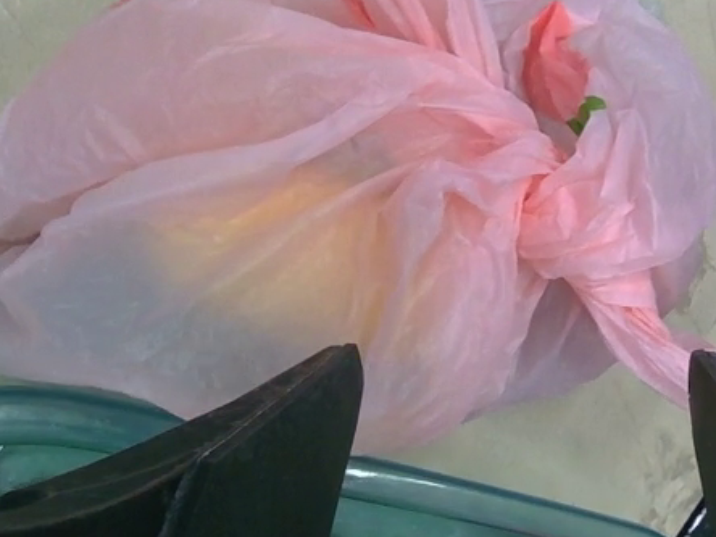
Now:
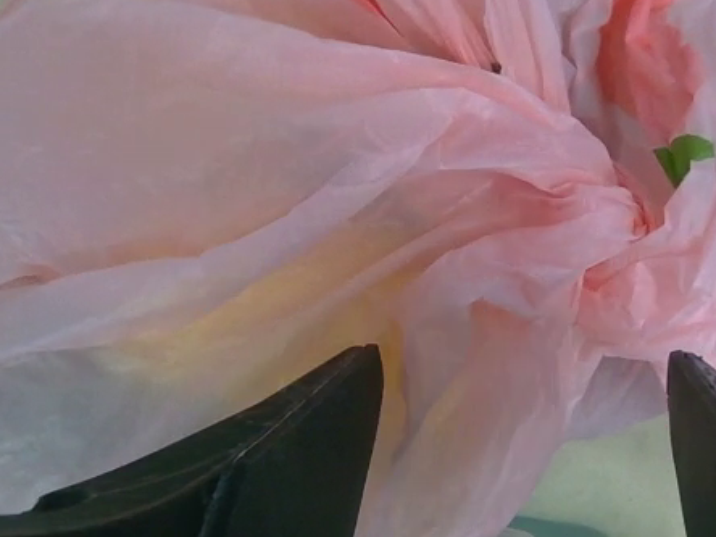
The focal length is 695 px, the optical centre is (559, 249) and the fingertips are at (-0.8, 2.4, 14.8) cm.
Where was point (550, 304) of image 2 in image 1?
[500, 207]
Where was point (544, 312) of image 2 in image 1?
[496, 212]
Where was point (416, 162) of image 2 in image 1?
[403, 101]
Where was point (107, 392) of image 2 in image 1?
[171, 259]
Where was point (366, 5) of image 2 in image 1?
[363, 20]
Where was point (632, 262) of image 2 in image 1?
[557, 188]
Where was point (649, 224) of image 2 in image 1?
[564, 159]
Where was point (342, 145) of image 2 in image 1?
[352, 84]
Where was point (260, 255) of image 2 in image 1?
[292, 147]
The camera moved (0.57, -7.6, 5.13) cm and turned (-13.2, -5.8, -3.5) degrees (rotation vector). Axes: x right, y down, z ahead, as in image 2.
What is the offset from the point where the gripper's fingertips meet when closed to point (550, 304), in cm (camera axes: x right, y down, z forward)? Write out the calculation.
Same point in image 1: (500, 207)
Lens distortion: small
Without the rotation = (500, 207) rotated by (13.2, 5.8, 3.5) degrees = (578, 40)
Parallax in y = 40 − 304 = -264 px
Pixels from centre = 40 − 249 = -209 px
Depth = (focal length × move down − pixels from centre × move ahead) / parallax = (695 × (-7.6) − (-209) × 5.13) / (-264) = (-5282 − (-1072.17)) / (-264) = -4209.83 / (-264) = 15.9 cm
Right of the camera = (x − centre x) × depth / focal length = (550 − 559) × 15.9 / 695 = -0.2 cm
Down from the camera = (y − centre y) × depth / focal length = (304 − 249) × 15.9 / 695 = 1.3 cm
From the fingertips = (right, down, depth) − fingertips = (-0.2, 1.3, 15.9) − (-0.8, 2.4, 14.8) = (0.6, -1.1, 1.1) cm
Is that point where the fingertips would close? no
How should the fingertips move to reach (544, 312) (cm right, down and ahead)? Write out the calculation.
Same point in image 1: (496, 212)
Lens distortion: small
Without the rotation = (496, 212) rotated by (13.2, 5.8, 3.5) degrees = (573, 45)
Parallax in y = 45 − 312 = -267 px
Pixels from centre = 45 − 249 = -204 px
Depth = (focal length × move down − pixels from centre × move ahead) / parallax = (695 × (-7.6) − (-204) × 5.13) / (-267) = (-5282 − (-1046.52)) / (-267) = -4235.48 / (-267) = 15.9 cm
Right of the camera = (x − centre x) × depth / focal length = (544 − 559) × 15.9 / 695 = -0.3 cm
Down from the camera = (y − centre y) × depth / focal length = (312 − 249) × 15.9 / 695 = 1.4 cm
From the fingertips = (right, down, depth) − fingertips = (-0.3, 1.4, 15.9) − (-0.8, 2.4, 14.8) = (0.5, -1.0, 1.1) cm
Is that point where the fingertips would close? maybe
